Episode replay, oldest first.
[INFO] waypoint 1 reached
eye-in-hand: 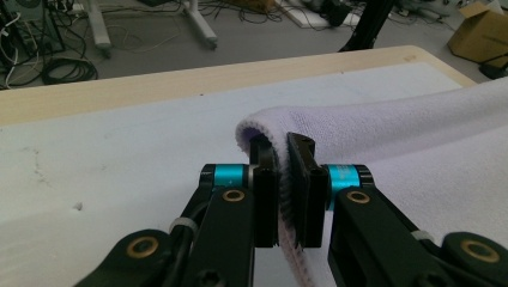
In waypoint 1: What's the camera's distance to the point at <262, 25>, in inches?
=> 74.9 in.
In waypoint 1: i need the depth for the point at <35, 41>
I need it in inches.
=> 45.5 in.
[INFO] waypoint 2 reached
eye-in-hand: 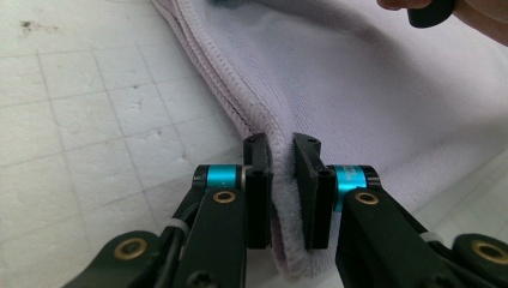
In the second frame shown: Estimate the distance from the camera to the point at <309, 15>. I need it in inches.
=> 7.1 in.
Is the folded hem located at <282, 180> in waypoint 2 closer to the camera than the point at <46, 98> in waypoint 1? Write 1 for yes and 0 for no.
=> 1
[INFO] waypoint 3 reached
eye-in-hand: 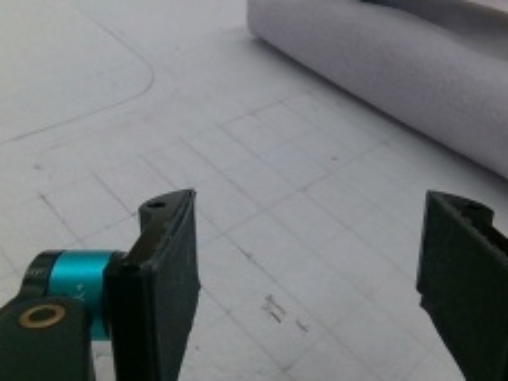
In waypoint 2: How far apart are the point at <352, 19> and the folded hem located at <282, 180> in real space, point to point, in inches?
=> 6.3 in.
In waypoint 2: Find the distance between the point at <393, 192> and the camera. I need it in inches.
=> 4.9 in.
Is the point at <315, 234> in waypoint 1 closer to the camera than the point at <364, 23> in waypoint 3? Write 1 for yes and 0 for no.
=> 1
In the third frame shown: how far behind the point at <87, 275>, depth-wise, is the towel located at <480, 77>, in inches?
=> 5.0 in.
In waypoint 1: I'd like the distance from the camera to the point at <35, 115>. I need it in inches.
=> 8.6 in.
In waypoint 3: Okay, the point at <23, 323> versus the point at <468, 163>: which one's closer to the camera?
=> The point at <23, 323>.
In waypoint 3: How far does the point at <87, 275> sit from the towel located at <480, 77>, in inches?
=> 7.3 in.
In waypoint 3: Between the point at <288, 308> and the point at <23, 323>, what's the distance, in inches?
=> 3.7 in.
